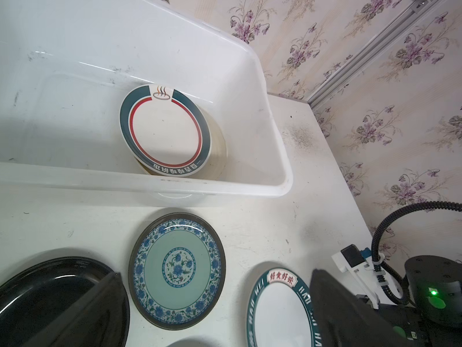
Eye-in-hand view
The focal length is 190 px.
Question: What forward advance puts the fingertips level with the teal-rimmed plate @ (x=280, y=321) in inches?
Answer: 5.3 inches.

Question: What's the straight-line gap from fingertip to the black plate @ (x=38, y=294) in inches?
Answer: 9.8 inches.

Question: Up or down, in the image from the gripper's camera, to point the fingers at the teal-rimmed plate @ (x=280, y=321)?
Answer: Down.

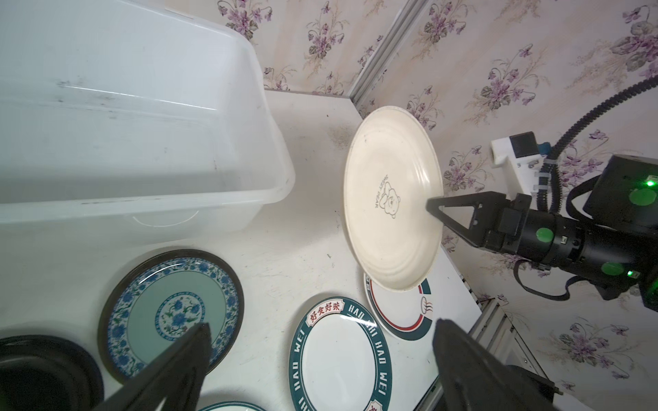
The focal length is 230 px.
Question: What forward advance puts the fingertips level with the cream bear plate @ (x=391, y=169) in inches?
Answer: 8.5 inches.

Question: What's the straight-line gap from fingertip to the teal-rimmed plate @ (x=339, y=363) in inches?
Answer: 12.9 inches.

